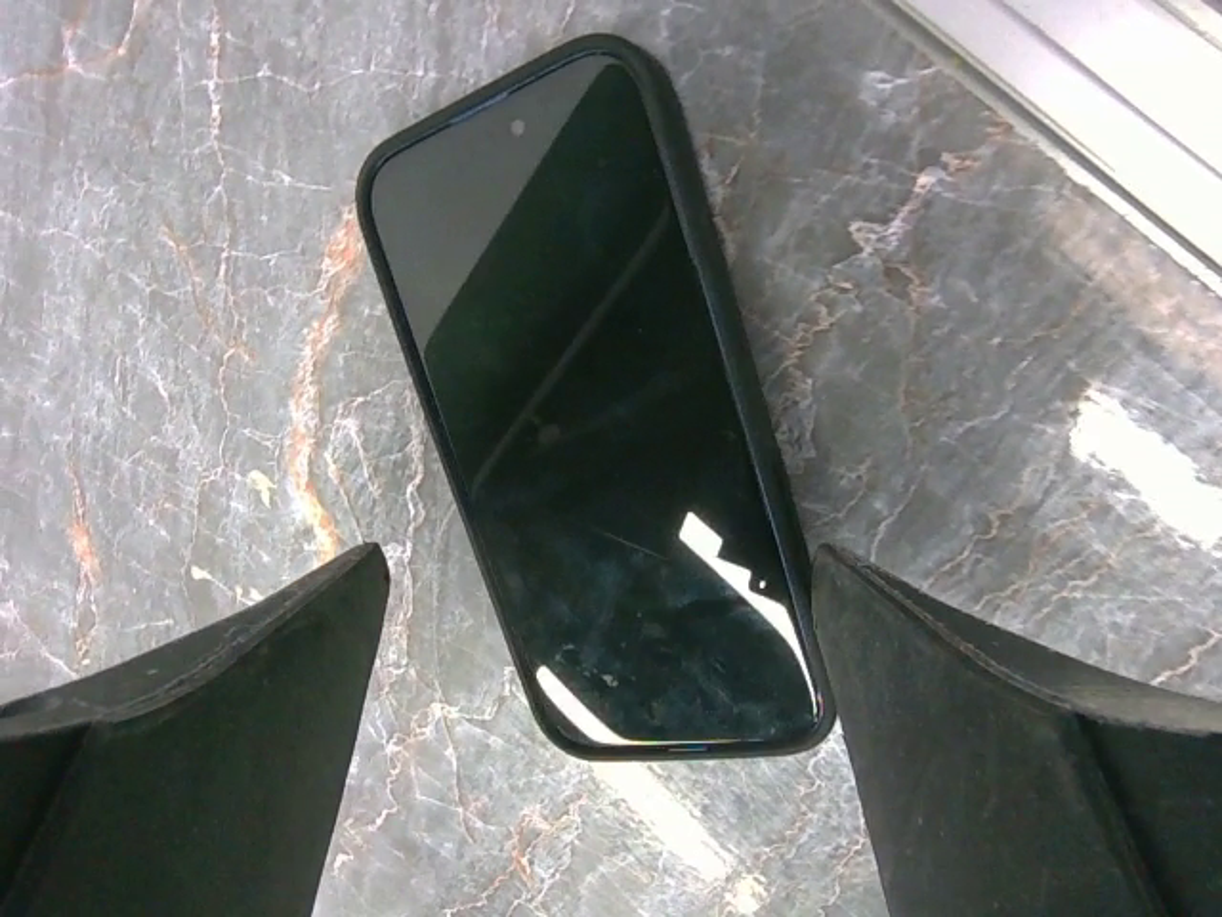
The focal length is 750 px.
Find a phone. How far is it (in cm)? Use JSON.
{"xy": [583, 392], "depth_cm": 15.9}
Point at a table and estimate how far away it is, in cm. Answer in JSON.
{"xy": [191, 287], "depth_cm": 20.7}
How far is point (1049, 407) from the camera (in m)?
0.135
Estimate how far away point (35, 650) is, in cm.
29.1
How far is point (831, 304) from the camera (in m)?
0.144
